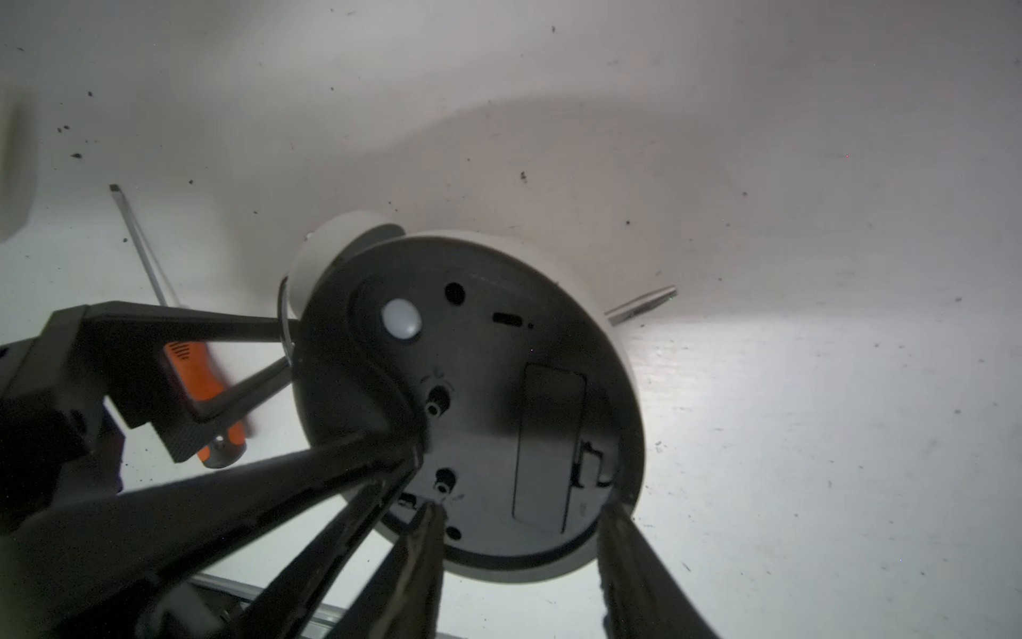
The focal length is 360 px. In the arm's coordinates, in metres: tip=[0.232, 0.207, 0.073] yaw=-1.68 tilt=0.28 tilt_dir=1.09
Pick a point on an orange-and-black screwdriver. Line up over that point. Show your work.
Orange-and-black screwdriver: pixel (189, 358)
Going straight down, the gripper lands at: (558, 381)
Gap right in the picture ≈ -0.207 m
Gap up in the picture ≈ -0.012 m, ignoring height (the point only appears above the landing spot because of the viewpoint)
Picture right, in the arm's axes = (cos(yaw), sin(yaw)) = (cos(-1.68), sin(-1.68)) = (-0.109, -0.994)
Picture up, in the arm's axes = (-sin(yaw), cos(yaw)) = (0.994, -0.109)
Move = gap right × picture right + gap up × picture up = -0.207 × (-0.109, -0.994) + (-0.012) × (0.994, -0.109) = (0.011, 0.207) m
Goal = tip + move = (0.232, 0.207) + (0.011, 0.207) = (0.243, 0.414) m
Length of the move = √(0.011² + 0.207²) = 0.207 m
Already lined up (within 0.02 m)? 0.207 ≥ 0.02, so no
